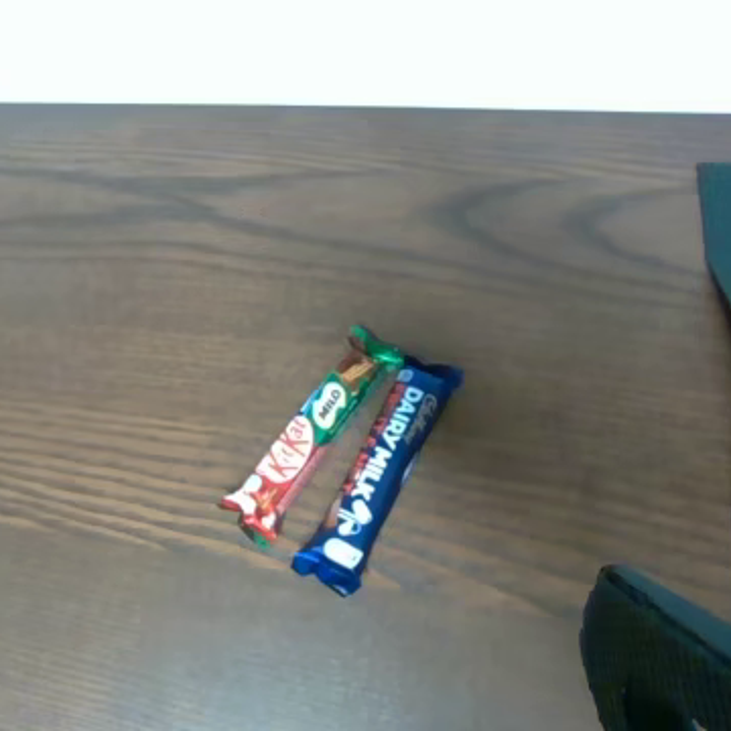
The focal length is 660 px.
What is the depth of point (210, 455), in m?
0.409
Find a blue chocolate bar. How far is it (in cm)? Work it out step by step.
Position in the image: (331, 557)
Endpoints: (321, 582), (430, 366)
Apparent span = sqrt((430 - 321)**2 + (582 - 366)**2) = 242 px
Actual span ~ 13.9 cm
Depth = focal length * actual span / apparent span = 660 * 13.9 / 242 = 37.9 cm
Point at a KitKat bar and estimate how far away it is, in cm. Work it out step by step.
Position in the image: (262, 498)
Endpoints: (243, 526), (382, 344)
Apparent span = sqrt((382 - 243)**2 + (526 - 344)**2) = 229 px
Actual span ~ 13.8 cm
Depth = focal length * actual span / apparent span = 660 * 13.8 / 229 = 39.8 cm
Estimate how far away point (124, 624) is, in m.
0.374
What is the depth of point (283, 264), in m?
0.460
